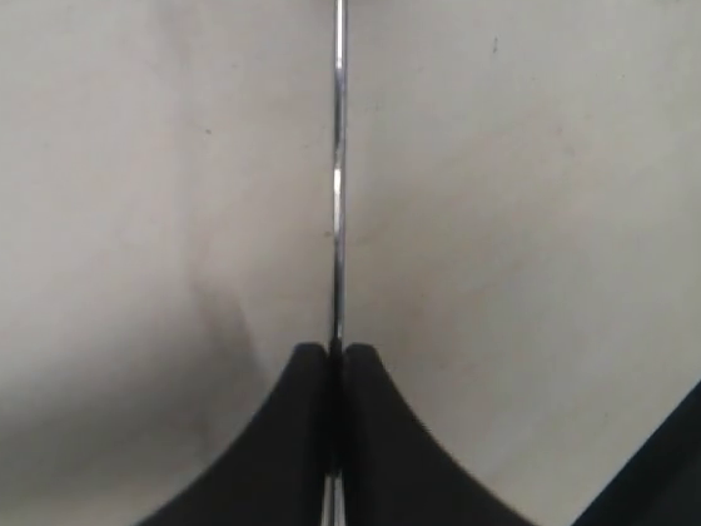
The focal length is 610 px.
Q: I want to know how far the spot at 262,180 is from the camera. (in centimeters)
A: Estimated at 13.7 centimeters.
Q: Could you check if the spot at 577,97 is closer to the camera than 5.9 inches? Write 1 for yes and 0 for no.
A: 0
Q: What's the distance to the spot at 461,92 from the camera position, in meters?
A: About 0.170 meters from the camera.
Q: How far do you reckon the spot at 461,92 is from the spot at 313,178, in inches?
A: About 2.1 inches apart.
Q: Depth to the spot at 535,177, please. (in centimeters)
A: Its depth is about 19.1 centimeters.
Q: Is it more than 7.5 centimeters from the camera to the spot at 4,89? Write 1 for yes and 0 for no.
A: 1
